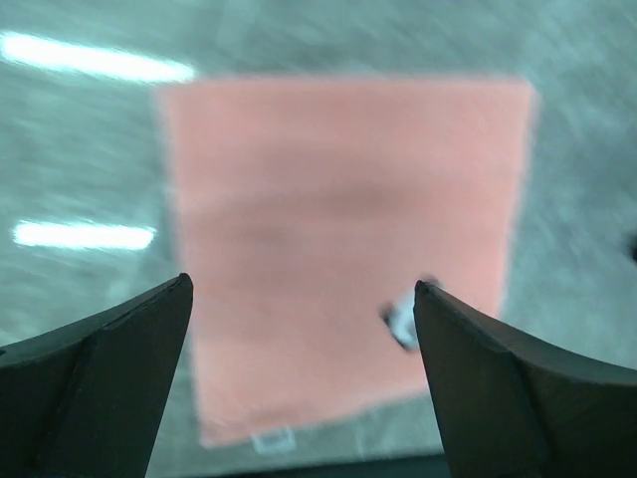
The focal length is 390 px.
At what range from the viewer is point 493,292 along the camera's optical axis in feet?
1.067

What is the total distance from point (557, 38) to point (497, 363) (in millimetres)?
295

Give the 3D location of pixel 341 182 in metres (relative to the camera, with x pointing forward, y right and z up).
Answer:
(0.259, 0.016, 0.039)

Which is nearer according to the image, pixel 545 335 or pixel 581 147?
pixel 581 147

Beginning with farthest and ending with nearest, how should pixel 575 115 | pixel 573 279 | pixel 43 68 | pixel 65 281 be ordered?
pixel 573 279 → pixel 575 115 → pixel 65 281 → pixel 43 68

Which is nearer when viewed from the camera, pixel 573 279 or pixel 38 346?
pixel 38 346

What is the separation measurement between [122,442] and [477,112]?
11.00 inches

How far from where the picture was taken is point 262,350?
0.919 ft

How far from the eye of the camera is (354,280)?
0.925ft

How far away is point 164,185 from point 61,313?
103mm

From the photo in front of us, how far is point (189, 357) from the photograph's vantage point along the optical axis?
0.269 metres

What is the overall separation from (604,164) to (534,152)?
74 mm

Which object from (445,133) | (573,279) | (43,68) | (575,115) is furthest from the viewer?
(573,279)

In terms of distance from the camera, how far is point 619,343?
0.388 meters

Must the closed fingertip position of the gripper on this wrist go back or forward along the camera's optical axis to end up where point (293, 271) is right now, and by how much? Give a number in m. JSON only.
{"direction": "forward", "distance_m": 0.119}

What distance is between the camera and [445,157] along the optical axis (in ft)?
0.899

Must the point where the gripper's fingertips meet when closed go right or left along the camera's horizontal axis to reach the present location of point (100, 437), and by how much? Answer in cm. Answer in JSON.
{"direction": "left", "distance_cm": 4.4}

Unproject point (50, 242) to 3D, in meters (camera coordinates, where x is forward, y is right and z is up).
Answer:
(0.226, -0.157, -0.001)

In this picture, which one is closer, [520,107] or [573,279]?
[520,107]

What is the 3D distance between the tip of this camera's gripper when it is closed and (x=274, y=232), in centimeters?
11.2

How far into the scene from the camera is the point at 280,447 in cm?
31.2

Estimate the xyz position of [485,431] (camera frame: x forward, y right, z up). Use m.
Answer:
(0.087, 0.038, -0.043)

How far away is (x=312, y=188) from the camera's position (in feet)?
0.836

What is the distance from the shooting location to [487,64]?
0.880 feet

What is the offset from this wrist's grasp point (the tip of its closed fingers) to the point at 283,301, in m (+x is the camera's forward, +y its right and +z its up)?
(0.123, -0.018, -0.024)

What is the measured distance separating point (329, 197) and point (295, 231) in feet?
0.106

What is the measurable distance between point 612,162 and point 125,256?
382 mm
